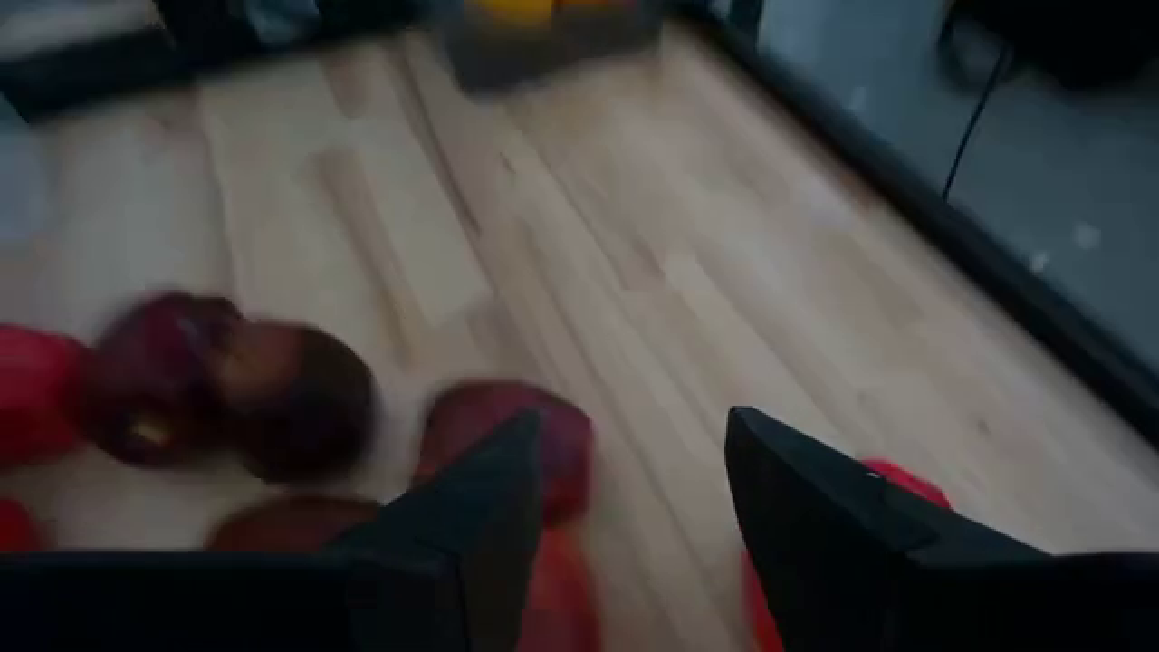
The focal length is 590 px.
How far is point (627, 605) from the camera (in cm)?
24.7
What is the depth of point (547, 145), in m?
0.413
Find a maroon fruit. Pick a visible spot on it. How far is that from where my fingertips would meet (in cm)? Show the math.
Where the fingertips would meet: pixel (642, 431), depth ≈ 10.9 cm
Maroon fruit: pixel (151, 404), depth ≈ 24.7 cm
Forward = object depth - fingertip depth = 24.7 - 10.9 = 13.8 cm
Right of the fingertips ≈ -19.4 cm
Down from the fingertips ≈ 1.3 cm
Straight-line distance = sqrt(forward^2 + right^2 + down^2) = sqrt(13.8^2 + (-19.4)^2 + 1.3^2) = 23.8 cm
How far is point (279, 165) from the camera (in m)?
0.405
